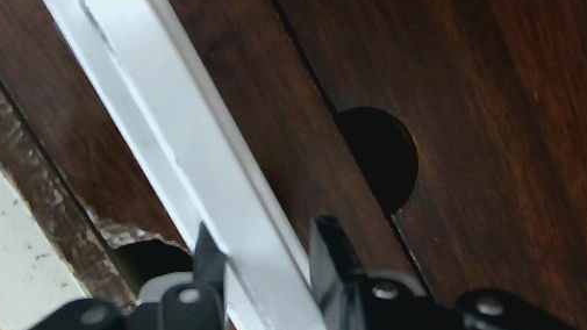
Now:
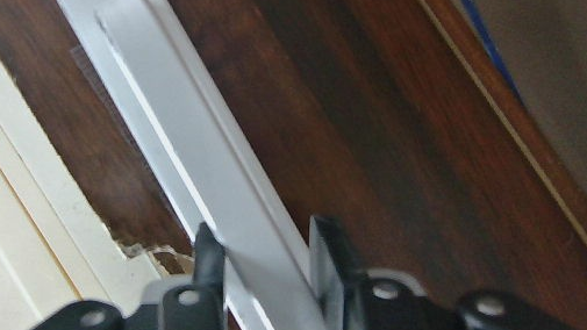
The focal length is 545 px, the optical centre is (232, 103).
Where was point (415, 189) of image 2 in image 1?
[512, 217]
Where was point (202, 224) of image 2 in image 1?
moved
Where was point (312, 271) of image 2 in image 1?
moved
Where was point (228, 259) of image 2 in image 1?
moved
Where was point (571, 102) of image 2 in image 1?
out of view
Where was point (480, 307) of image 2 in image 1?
on the gripper
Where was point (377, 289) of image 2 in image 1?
on the gripper
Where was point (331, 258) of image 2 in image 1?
on the gripper
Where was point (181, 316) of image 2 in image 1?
on the gripper
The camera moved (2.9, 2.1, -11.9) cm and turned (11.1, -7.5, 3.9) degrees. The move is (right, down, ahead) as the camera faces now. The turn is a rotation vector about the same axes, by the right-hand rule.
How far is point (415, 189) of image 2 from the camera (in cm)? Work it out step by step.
Same point in image 1: (512, 217)
Lens distortion: small
Corrected for the turn = (512, 217) rotated by (-11.1, 7.5, -3.9) degrees = (644, 323)
Parallax in x = 644 − 415 = 229 px
Pixels from centre = 644 − 232 = 412 px
Depth = (focal length × move right − pixels from centre × move ahead) ÷ parallax = (545 × 2.9 − 412 × (-11.9)) ÷ 229 = (1580.5 − (-4902.8)) ÷ 229 = 6483.3 ÷ 229 = 28.3 cm
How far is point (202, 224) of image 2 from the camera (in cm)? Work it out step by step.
Same point in image 1: it moved, so can't triangulate
Depth ≈ 14.5 cm
